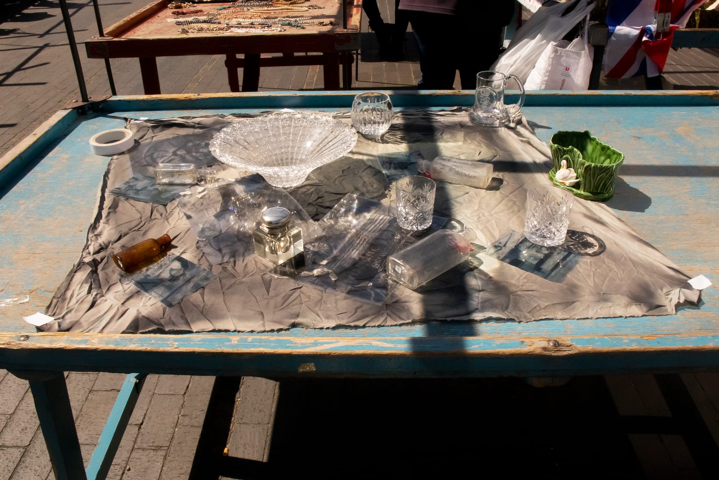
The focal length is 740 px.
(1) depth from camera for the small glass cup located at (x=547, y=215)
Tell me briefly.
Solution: Estimated at 113 cm.
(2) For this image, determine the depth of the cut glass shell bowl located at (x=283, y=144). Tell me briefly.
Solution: 139 cm or so.
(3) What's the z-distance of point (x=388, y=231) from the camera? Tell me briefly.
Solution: About 117 cm.
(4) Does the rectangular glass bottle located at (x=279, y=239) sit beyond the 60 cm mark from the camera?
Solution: Yes.
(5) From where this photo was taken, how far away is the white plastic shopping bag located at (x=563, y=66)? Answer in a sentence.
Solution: That's 211 cm.
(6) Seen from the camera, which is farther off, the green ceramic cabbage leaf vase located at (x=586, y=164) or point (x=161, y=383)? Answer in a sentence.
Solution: Point (x=161, y=383), it's more distant.
